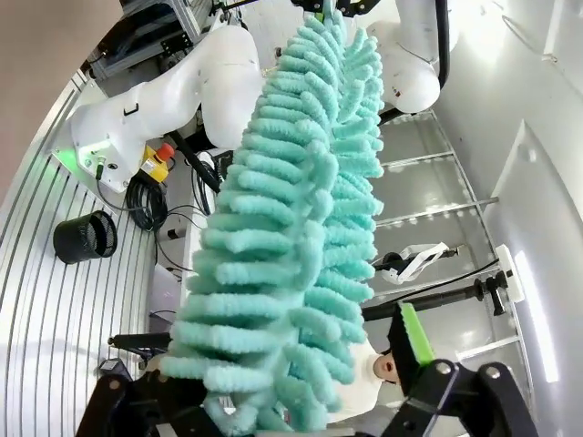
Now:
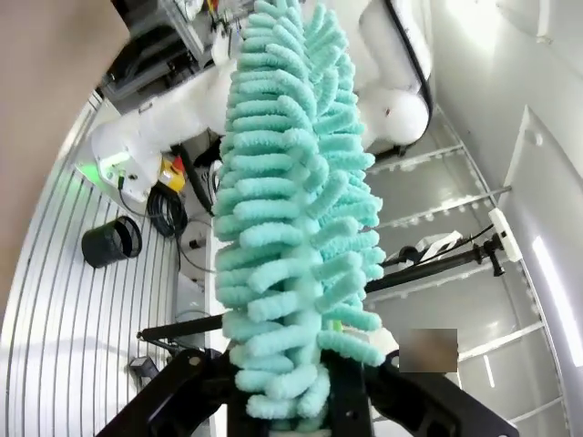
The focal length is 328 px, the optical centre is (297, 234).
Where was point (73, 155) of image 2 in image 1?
[50, 139]
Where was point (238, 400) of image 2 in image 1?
on the gripper
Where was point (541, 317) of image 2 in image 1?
[517, 331]
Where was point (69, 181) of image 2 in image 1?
[44, 168]
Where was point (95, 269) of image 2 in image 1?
[66, 265]
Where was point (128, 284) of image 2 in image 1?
[101, 281]
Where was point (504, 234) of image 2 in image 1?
[510, 273]
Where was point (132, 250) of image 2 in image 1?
[106, 248]
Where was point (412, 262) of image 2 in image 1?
[396, 271]
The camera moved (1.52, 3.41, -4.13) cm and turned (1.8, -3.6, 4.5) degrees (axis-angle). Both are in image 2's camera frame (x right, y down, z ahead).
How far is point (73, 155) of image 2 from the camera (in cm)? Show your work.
Match in image 1: (50, 139)
Lens distortion: too large to triangulate
Estimated depth ≈ 56.3 cm
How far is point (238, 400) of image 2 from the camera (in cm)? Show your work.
Match in image 1: it moves with the camera, so can't triangulate
Estimated depth ≈ 8.9 cm
